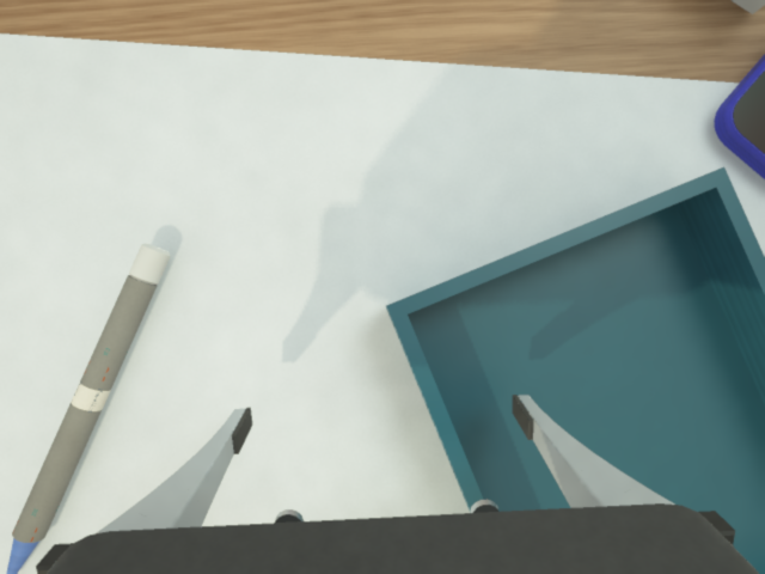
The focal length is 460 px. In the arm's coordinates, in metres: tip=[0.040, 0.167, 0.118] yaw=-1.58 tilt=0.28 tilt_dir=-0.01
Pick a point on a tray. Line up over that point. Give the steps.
Tray: pixel (610, 358)
Where the gripper would land: (381, 397)
Error right in the picture ≈ 0.082 m
Error up in the picture ≈ 0.010 m
Picture right, in the arm's axes = (cos(yaw), sin(yaw)) = (cos(-1.58), sin(-1.58)) = (-0.009, -1.000)
Picture up, in the arm's axes = (-sin(yaw), cos(yaw)) = (1.000, -0.009)
Move = error right * picture right + error up * picture up = 0.082 * (-0.009, -1.000) + 0.010 * (1.000, -0.009) = (0.009, -0.082) m
Goal = tip + move = (0.040, 0.167) + (0.009, -0.082) = (0.049, 0.085) m
Length of the move = sqrt(0.009^2 + (-0.082)^2) = 0.082 m
Already lined up (within 0.02 m)? 0.082 >= 0.02, so no
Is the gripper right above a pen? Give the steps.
Pen: pixel (86, 403)
Where the gripper would land: (381, 397)
Error right in the picture ≈ -0.100 m
Error up in the picture ≈ 0.004 m
Picture right, in the arm's axes = (cos(yaw), sin(yaw)) = (cos(-1.58), sin(-1.58)) = (-0.009, -1.000)
Picture up, in the arm's axes = (-sin(yaw), cos(yaw)) = (1.000, -0.009)
Move = error right * picture right + error up * picture up = -0.100 * (-0.009, -1.000) + 0.004 * (1.000, -0.009) = (0.005, 0.100) m
Goal = tip + move = (0.040, 0.167) + (0.005, 0.100) = (0.045, 0.267) m
Length of the move = sqrt(0.005^2 + 0.100^2) = 0.100 m
Lined up (within 0.02 m)? 0.100 >= 0.02, so no
